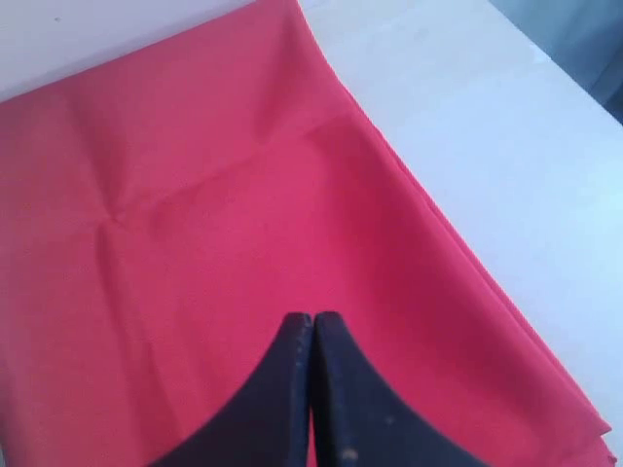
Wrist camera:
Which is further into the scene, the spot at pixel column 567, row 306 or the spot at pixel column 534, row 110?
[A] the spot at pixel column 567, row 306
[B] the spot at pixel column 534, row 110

B

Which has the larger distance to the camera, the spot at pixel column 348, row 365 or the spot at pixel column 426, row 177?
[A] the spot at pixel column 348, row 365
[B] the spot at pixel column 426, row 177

B

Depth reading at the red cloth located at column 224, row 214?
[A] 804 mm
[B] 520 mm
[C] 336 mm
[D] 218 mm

C

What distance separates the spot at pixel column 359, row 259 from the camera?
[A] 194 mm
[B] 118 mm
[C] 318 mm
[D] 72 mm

C

